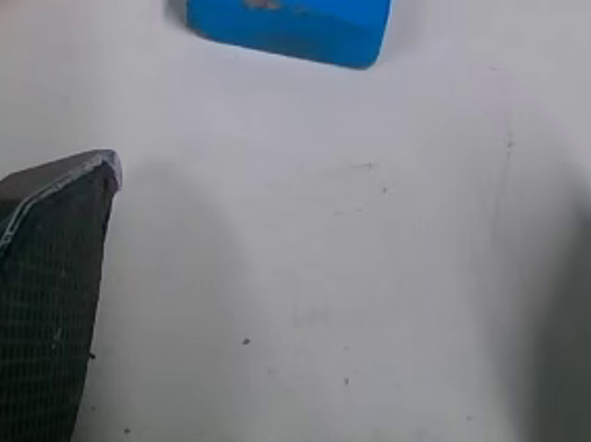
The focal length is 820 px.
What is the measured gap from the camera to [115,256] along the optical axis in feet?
0.34

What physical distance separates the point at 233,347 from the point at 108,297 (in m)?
0.02

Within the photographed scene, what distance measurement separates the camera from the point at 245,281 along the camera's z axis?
0.11 m

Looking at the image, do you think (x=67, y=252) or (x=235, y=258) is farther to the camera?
(x=235, y=258)

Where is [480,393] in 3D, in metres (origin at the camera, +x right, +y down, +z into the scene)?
(0.022, 0.021, 0.103)

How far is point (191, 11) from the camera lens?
0.12 meters

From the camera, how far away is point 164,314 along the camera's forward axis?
10.1cm

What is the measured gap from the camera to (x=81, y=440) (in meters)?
0.09

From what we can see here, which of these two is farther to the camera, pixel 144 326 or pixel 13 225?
pixel 144 326

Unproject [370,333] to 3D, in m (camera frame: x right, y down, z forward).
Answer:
(0.009, 0.014, 0.105)

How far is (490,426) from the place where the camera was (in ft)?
0.33

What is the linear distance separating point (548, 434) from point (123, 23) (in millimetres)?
85

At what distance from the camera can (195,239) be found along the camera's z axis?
0.11 metres

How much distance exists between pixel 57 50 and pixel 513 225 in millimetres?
73

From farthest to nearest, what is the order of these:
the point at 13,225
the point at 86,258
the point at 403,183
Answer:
the point at 403,183
the point at 86,258
the point at 13,225

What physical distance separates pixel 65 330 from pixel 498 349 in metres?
0.05

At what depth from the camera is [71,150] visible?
0.11m

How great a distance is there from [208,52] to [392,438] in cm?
6.4

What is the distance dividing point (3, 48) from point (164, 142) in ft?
0.10

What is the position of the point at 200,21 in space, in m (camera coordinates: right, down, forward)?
(-0.015, -0.031, 0.126)

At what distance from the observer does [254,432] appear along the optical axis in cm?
9.6

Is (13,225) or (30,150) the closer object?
(13,225)

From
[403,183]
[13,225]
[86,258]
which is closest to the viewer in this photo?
[13,225]
